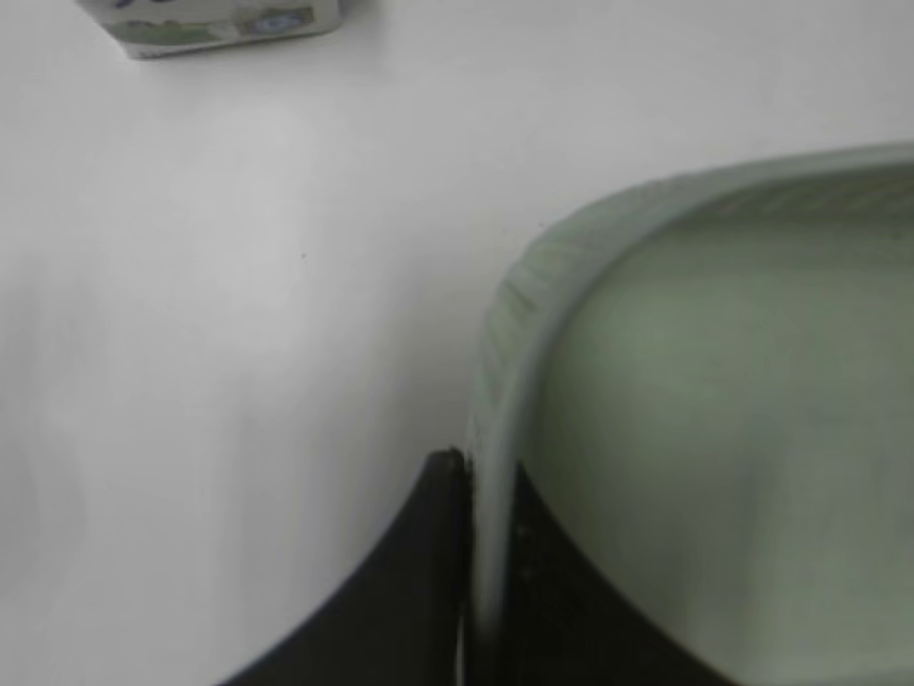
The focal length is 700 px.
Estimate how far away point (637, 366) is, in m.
0.172
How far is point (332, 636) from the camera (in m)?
0.069
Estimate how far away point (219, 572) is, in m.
0.217
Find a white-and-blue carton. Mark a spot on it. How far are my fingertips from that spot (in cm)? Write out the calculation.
Where the fingertips would meet: pixel (470, 504), depth ~ 12.0 cm
White-and-blue carton: pixel (216, 22), depth ~ 19.0 cm
Forward = object depth - fingertip depth = 19.0 - 12.0 = 7.0 cm
Right of the fingertips ~ -6.7 cm
Down from the fingertips ~ -11.2 cm
Total distance = sqrt(forward**2 + right**2 + down**2) = sqrt(7.0**2 + (-6.7)**2 + (-11.2)**2) = 14.8 cm
